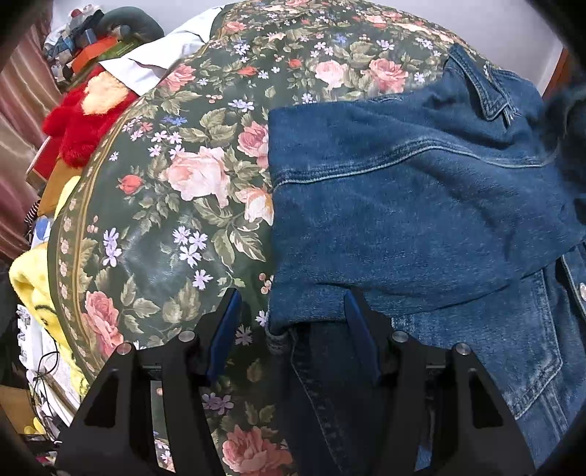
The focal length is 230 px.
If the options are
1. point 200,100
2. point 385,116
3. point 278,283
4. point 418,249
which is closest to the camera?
point 418,249

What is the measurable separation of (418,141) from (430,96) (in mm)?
83

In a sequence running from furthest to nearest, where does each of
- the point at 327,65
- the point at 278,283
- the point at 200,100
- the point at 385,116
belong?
1. the point at 327,65
2. the point at 200,100
3. the point at 385,116
4. the point at 278,283

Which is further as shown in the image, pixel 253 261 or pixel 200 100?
pixel 200 100

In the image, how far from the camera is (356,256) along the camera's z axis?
0.429 ft

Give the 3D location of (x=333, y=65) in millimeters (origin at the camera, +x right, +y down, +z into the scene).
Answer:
(49, -212, 220)

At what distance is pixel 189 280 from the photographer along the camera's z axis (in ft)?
0.438

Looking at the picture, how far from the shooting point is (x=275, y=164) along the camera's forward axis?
0.179 metres

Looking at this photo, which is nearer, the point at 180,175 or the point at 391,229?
the point at 391,229

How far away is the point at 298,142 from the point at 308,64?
142 millimetres

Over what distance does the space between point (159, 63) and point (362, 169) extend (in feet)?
1.476

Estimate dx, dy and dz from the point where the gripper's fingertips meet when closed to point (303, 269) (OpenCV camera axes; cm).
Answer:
(0.6, -1.4, 0.8)

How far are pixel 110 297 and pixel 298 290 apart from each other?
0.130 m

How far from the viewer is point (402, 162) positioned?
0.141 m

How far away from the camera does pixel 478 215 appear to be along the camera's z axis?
111 mm

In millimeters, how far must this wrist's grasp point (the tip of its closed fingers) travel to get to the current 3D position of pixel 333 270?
28

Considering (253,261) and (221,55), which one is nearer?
(253,261)

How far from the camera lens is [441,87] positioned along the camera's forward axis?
6.15 inches

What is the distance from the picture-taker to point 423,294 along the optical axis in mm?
106

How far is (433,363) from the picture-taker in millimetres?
61

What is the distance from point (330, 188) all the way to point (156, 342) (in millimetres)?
158

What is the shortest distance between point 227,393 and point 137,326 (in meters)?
0.080

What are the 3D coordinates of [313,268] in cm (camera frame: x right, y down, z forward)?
(1.2, 2.0, 13.6)

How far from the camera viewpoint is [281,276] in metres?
0.143

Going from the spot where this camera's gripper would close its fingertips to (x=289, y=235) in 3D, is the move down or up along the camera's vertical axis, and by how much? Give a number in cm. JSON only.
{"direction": "up", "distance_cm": 3.5}

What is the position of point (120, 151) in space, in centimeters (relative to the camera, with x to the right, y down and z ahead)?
(-15.3, -7.4, 14.4)

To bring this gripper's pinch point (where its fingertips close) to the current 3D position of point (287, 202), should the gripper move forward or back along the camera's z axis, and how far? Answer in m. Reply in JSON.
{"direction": "forward", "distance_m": 0.034}
